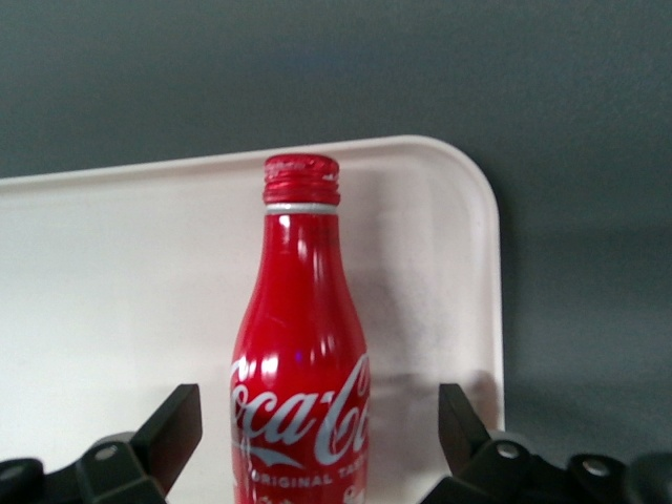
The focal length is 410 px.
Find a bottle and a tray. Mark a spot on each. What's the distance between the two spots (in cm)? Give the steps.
Bottle: pixel (299, 368), depth ≈ 13.2 cm
Tray: pixel (129, 263), depth ≈ 20.5 cm
Gap across the image ≈ 9.9 cm
Depth gap = 20.5 - 13.2 = 7.3 cm
Distance = √(gap across the image² + depth gap²) = √(9.9² + 7.3²) = 12.3 cm
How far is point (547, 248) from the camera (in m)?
0.161
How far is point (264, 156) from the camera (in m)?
0.182
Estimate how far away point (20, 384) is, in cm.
22.3
